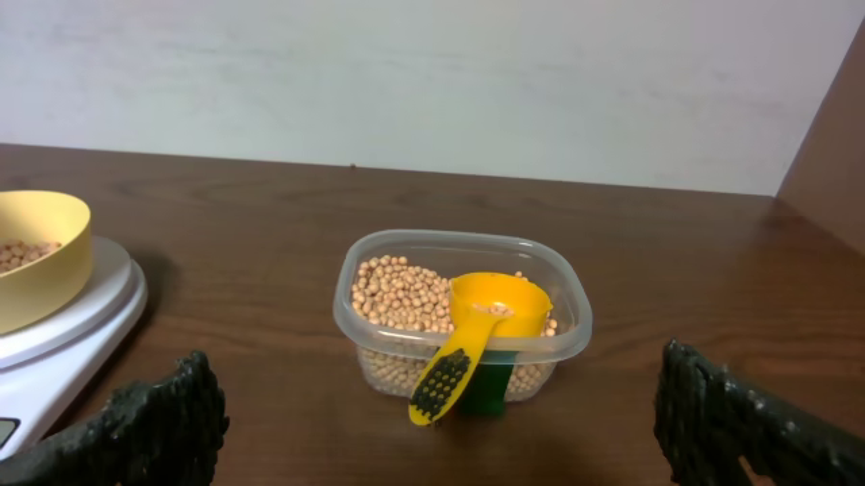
Of the scale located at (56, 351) and the container located at (395, 351), which do my fingertips lie closer to? Tell me briefly.
The container is nearest.

Does the yellow scoop located at (500, 304) lie left or right of the jaws? Tell me briefly.
I'd say right.

The pale yellow bowl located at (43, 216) - right of the hand or not? Return a boolean.
False

